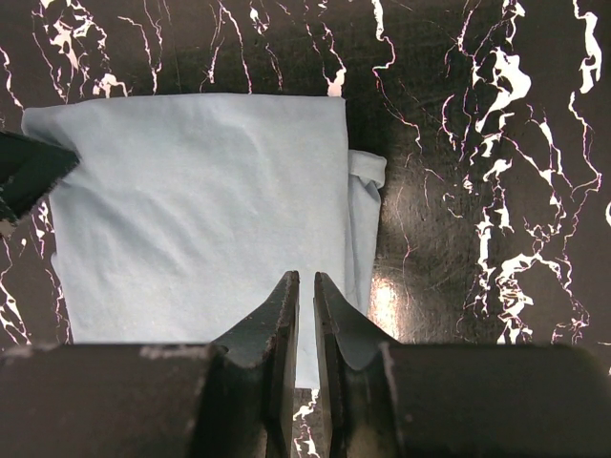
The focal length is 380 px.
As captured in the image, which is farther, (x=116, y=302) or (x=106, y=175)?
(x=116, y=302)

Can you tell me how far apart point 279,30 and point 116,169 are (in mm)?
163

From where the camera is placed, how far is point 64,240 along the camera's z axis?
304mm

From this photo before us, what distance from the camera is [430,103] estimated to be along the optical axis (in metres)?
0.278

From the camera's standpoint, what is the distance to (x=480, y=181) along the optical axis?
283 millimetres

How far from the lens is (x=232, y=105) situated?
271 millimetres

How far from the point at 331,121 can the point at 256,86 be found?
0.246 ft

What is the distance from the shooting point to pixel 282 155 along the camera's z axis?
10.60 inches

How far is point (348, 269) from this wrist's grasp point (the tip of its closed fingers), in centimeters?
14.2

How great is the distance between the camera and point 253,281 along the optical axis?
0.295 meters

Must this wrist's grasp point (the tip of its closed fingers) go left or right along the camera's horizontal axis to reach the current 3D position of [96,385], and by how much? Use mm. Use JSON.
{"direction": "left", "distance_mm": 17}

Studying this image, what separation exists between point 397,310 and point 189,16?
0.289m

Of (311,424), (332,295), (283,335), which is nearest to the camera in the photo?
(283,335)

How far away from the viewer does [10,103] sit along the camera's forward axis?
0.325m

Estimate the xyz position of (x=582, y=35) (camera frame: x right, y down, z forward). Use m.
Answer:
(0.189, -0.136, 0.255)

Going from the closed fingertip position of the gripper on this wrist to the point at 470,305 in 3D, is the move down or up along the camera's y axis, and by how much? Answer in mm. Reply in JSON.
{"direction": "down", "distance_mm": 40}

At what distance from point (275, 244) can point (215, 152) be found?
0.082m

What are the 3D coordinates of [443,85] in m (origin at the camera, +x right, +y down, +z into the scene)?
(0.099, -0.109, 0.274)

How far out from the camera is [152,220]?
29.3 cm

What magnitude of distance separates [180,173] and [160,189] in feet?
0.070

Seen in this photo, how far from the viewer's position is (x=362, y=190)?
28.1cm

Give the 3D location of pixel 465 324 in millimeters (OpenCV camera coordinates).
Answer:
(129, 76, 307)

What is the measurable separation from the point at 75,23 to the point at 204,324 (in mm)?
269

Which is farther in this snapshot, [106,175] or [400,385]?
[106,175]

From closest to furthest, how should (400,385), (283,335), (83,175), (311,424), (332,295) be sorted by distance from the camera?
1. (400,385)
2. (283,335)
3. (332,295)
4. (83,175)
5. (311,424)

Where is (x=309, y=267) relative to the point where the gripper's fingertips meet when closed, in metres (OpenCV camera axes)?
(0.002, 0.007, 0.138)

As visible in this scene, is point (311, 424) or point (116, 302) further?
point (311, 424)
